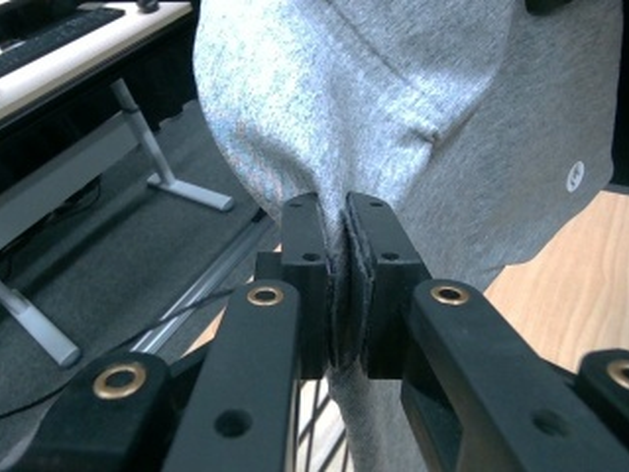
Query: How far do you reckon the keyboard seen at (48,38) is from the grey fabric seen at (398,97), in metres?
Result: 1.425 metres
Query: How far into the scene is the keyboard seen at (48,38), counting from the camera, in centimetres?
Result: 121.1 centimetres
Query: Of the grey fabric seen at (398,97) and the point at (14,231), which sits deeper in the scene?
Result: the point at (14,231)
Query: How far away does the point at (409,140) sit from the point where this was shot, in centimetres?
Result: 16.1 centimetres
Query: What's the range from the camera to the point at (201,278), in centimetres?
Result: 146.9 centimetres
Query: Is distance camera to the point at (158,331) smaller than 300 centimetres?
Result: yes
